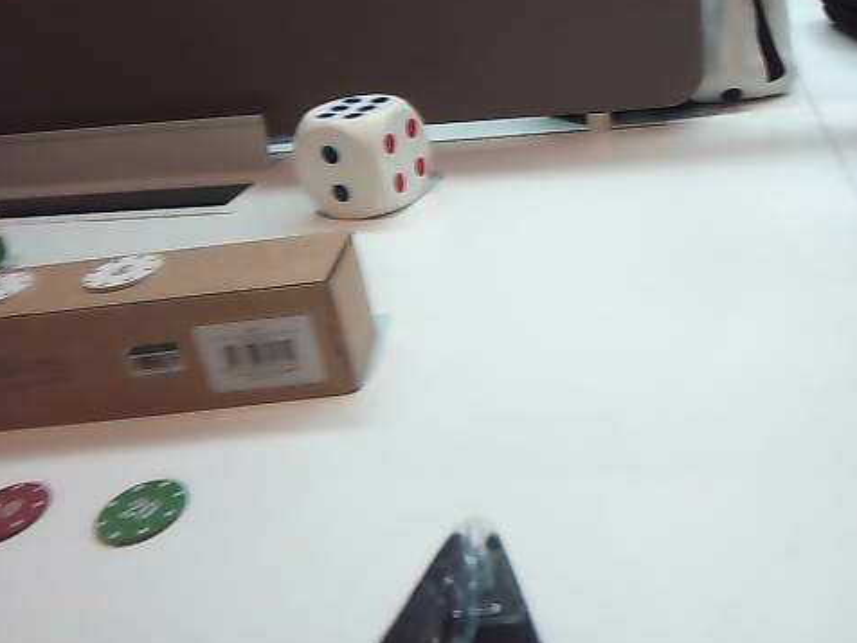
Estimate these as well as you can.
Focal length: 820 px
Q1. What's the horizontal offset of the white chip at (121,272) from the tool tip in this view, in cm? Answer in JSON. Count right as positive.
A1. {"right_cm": -22.8}

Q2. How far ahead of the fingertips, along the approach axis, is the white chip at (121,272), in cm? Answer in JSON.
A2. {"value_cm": 29.5}

